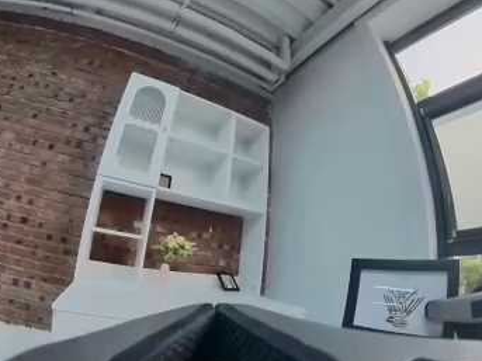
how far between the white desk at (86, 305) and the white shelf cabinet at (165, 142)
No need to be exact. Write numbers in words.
Eighty-three centimetres
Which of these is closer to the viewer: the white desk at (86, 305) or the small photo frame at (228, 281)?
The white desk
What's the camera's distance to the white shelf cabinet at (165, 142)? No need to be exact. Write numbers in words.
One hundred nine centimetres
